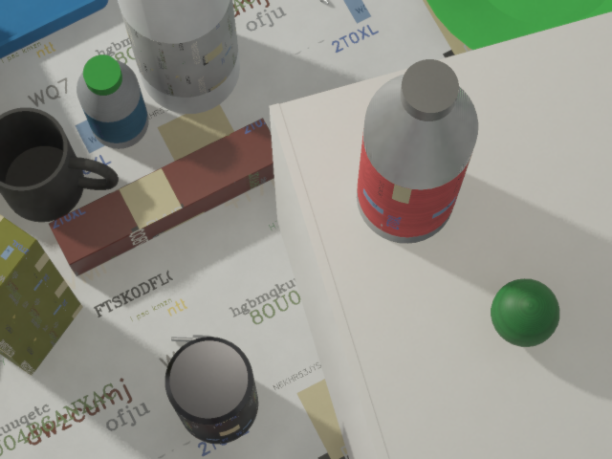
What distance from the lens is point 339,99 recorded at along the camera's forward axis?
95.4cm

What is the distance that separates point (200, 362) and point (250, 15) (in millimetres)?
357

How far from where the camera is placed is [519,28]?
1262 millimetres

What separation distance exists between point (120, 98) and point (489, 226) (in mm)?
364

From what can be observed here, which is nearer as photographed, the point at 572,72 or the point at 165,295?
the point at 572,72

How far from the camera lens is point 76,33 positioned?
49.93 inches

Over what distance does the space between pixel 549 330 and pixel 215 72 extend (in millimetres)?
421

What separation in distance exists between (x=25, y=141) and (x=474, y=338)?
18.98 inches

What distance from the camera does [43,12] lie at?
4.168ft

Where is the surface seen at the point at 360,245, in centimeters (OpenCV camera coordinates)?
(3.5, 1.0, 92.7)

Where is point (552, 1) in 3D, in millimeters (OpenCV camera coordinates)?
(218, -202, 1272)

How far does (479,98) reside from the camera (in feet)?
3.132

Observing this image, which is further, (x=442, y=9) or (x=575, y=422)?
(x=442, y=9)

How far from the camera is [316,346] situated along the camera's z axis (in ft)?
3.839

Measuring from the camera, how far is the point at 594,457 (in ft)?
2.920

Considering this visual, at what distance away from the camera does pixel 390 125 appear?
780mm

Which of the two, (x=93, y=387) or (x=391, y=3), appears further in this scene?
(x=391, y=3)

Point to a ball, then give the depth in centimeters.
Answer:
(525, 313), 87.2 centimeters
